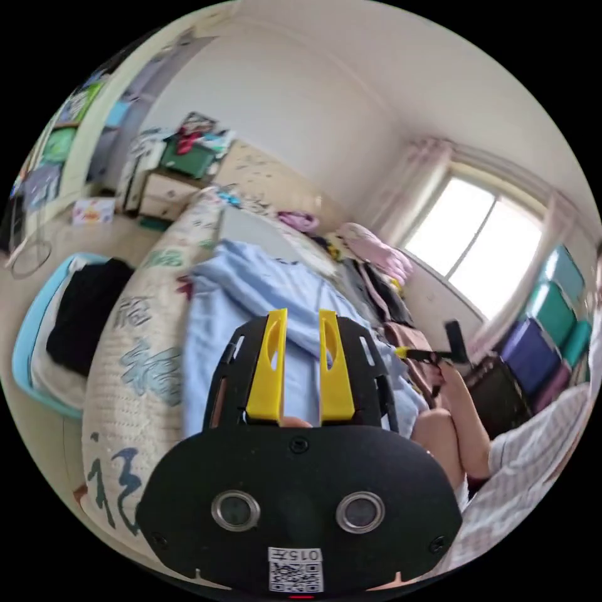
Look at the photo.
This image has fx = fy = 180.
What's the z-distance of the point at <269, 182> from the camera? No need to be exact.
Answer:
1.81 m
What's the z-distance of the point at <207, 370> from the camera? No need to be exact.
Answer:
0.19 m
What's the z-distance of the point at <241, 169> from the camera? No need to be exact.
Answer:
1.58 m
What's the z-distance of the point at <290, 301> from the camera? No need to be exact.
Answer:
0.41 m
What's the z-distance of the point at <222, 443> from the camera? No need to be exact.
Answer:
0.04 m
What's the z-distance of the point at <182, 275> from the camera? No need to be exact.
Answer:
0.32 m
